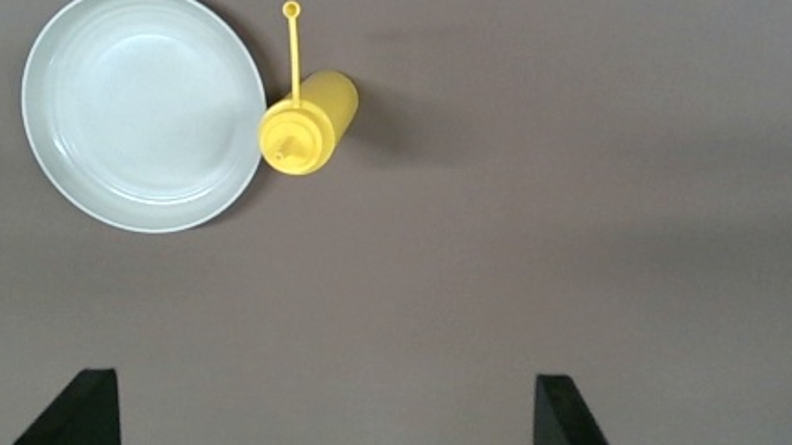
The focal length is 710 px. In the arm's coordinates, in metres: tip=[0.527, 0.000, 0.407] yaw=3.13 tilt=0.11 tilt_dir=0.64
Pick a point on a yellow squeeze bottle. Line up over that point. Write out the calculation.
Yellow squeeze bottle: at (304, 127)
Where the gripper would land: (406, 112)
Offset right in the image ≈ -0.054 m
Offset up in the image ≈ 0.015 m (measured parallel to the ground, though from here the point appears below the landing spot)
Image right, in the arm's axes = (cos(yaw), sin(yaw)) = (cos(3.13), sin(3.13)) = (-1.000, 0.012)
Image up, in the arm's axes = (-sin(yaw), cos(yaw)) = (-0.012, -1.000)
Move = offset right * image right + offset up * image up = -0.054 * (-1.000, 0.012) + 0.015 * (-0.012, -1.000) = (0.054, -0.016) m
Goal = tip + move = (0.527, 0.000) + (0.054, -0.016) = (0.581, -0.016) m
Distance to move = sqrt(0.054^2 + (-0.016)^2) = 0.056 m
Lined up already (within 0.02 m)? 0.056 >= 0.02, so no
